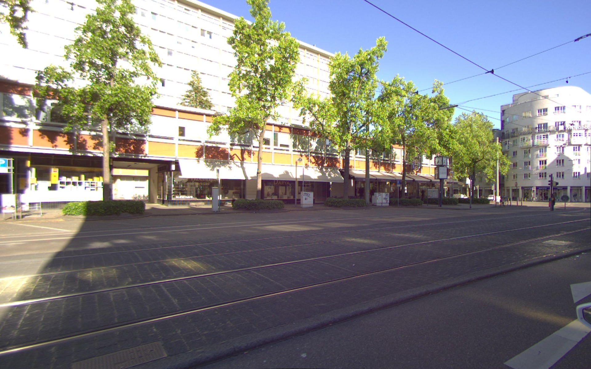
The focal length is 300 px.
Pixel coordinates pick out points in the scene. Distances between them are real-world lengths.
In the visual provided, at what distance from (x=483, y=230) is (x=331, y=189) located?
2596 cm

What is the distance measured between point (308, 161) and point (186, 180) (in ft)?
41.3

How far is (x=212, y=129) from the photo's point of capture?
2365 cm

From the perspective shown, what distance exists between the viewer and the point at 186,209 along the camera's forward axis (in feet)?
70.6

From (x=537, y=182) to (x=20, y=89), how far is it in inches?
3553

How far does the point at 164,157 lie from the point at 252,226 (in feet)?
49.8

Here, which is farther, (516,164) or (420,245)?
(516,164)

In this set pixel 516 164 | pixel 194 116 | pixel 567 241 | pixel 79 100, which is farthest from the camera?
pixel 516 164

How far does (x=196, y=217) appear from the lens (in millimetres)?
17148

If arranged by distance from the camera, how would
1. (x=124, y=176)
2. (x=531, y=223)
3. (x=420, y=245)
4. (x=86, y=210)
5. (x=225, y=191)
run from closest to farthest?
(x=420, y=245) < (x=531, y=223) < (x=86, y=210) < (x=225, y=191) < (x=124, y=176)

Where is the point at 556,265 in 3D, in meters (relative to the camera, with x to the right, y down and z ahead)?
(5.20, 1.53, 6.10)

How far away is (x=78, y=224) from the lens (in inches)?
528

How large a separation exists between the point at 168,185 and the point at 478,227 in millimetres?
23304

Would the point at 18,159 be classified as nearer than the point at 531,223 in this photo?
No

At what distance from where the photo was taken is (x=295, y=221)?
15.1 m

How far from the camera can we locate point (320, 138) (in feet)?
101

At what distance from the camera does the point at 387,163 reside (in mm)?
39972

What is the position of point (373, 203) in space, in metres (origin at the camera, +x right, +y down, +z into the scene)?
(8.15, 1.70, 32.64)

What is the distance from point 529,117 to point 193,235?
287 ft

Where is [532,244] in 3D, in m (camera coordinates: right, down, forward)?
(6.23, 1.48, 8.03)

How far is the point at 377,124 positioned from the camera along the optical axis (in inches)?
1214

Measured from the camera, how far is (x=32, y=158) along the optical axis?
2086 cm

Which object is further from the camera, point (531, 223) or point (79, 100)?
point (79, 100)
